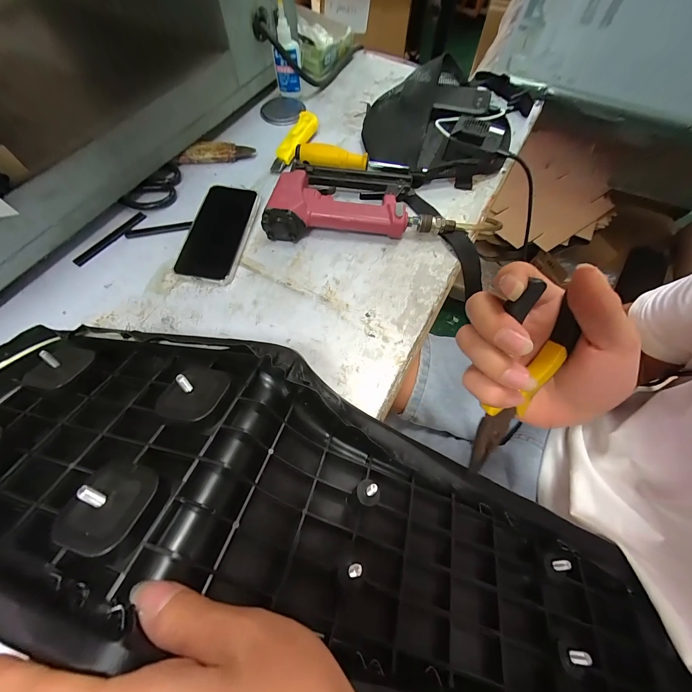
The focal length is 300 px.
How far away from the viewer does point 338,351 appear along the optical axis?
0.350 m

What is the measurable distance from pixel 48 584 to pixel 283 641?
4.82 inches

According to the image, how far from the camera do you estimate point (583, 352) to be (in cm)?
19.7

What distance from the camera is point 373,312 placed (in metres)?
0.372

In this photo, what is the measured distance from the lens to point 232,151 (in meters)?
0.482

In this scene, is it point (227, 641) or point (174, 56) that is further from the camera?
point (174, 56)

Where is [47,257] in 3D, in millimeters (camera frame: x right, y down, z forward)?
(-397, -118, 394)

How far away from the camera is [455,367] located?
0.441 metres

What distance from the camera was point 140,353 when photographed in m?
0.283

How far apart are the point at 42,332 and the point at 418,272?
417 mm

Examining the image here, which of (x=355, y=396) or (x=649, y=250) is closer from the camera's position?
(x=355, y=396)

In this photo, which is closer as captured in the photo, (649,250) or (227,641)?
(227,641)

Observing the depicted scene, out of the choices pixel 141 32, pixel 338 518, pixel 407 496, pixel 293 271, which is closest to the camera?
pixel 338 518

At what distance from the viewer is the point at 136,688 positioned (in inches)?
4.37

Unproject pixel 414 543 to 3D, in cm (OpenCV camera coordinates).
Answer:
(5.6, 16.0, 24.0)

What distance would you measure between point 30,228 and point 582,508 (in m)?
0.698

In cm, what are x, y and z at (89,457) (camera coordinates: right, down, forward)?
(-17.8, 7.8, 20.5)

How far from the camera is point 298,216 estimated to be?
0.398 meters

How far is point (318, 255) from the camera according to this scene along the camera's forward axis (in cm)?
40.1

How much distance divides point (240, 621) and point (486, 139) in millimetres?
615

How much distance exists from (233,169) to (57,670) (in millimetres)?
555

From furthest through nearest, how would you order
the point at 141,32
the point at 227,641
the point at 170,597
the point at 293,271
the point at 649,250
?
the point at 649,250 > the point at 141,32 > the point at 293,271 > the point at 170,597 > the point at 227,641

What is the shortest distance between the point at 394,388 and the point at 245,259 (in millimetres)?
264
